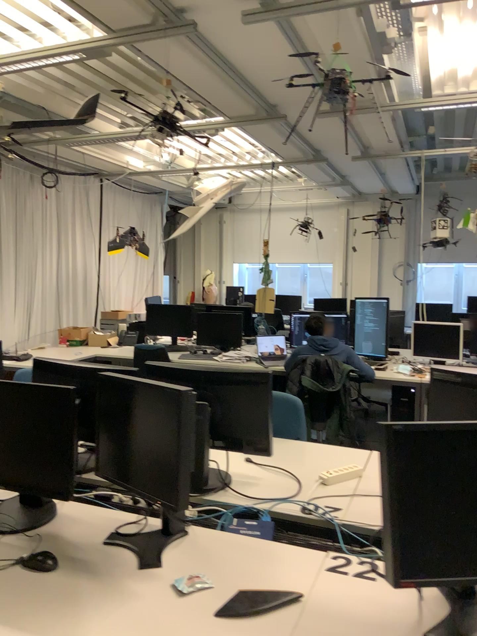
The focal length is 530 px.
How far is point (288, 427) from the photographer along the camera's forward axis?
2738 mm

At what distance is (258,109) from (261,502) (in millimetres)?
3099

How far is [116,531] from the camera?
1710 mm

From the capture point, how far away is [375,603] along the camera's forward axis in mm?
1349

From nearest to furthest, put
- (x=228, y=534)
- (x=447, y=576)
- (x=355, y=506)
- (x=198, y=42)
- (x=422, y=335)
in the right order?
(x=447, y=576), (x=228, y=534), (x=355, y=506), (x=198, y=42), (x=422, y=335)

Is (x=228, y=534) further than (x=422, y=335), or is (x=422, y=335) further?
(x=422, y=335)

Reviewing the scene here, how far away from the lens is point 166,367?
226 cm

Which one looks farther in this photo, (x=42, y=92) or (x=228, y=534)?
(x=42, y=92)

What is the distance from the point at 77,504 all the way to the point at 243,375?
2.53 feet

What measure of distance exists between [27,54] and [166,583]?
9.99 feet

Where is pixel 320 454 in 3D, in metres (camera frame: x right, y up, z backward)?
(0.38, -0.66, -2.43)

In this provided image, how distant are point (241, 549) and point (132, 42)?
2556 millimetres

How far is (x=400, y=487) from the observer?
122 centimetres

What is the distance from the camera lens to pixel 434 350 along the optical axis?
4.84 metres

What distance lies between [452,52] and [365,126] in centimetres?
88

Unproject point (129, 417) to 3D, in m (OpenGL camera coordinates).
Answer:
(-0.34, -0.33, -1.64)

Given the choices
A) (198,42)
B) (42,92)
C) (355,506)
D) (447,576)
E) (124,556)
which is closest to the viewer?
(447,576)

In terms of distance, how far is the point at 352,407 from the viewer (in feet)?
15.0

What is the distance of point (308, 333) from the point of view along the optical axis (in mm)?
4445

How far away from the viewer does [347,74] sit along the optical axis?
7.89ft

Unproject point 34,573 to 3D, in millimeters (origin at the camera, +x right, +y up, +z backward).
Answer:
(-566, -734, -1475)

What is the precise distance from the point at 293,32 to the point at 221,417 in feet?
6.81

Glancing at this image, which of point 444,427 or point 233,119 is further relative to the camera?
point 233,119
